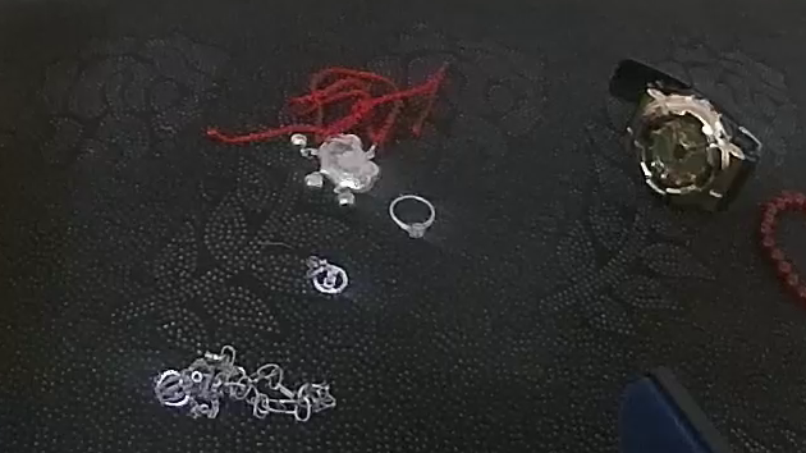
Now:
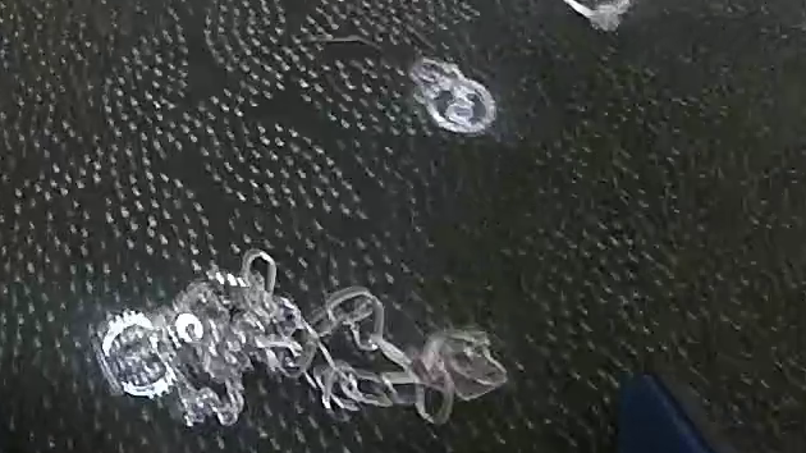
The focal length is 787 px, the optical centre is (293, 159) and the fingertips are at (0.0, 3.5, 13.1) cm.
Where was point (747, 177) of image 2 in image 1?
[484, 318]
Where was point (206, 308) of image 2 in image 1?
[203, 369]
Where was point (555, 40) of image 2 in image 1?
[387, 244]
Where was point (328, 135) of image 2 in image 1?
[264, 292]
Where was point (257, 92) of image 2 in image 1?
[231, 270]
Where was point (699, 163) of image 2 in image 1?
[456, 313]
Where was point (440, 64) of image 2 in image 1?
[322, 258]
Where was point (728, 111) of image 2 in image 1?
[480, 283]
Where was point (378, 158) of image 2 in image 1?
[287, 304]
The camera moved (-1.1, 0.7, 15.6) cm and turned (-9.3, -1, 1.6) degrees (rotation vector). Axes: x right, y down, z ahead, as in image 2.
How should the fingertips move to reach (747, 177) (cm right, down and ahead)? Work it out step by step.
Same point in image 1: (484, 318)
Lens distortion: too large to triangulate
Depth by eye ~ 13.7 cm
Right of the camera ~ 9.0 cm
Down from the camera ~ 0.3 cm
From the fingertips = (right, down, depth) - fingertips = (9.0, 0.3, 13.7) - (0.0, 3.5, 13.1) = (9.0, -3.2, 0.6) cm
Is that point where the fingertips would close? no
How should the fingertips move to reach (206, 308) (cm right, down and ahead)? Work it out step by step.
Same point in image 1: (203, 369)
Lens distortion: too large to triangulate
Depth by eye ~ 12.4 cm
Right of the camera = (x - centre x) * depth / focal length = (206 - 293) * 12.4 / 787 = -1.4 cm
Down from the camera = (y - centre y) * depth / focal length = (308 - 159) * 12.4 / 787 = 2.3 cm
From the fingertips = (right, down, depth) - fingertips = (-1.4, 2.3, 12.4) - (0.0, 3.5, 13.1) = (-1.4, -1.2, -0.7) cm
Is that point where the fingertips would close? maybe
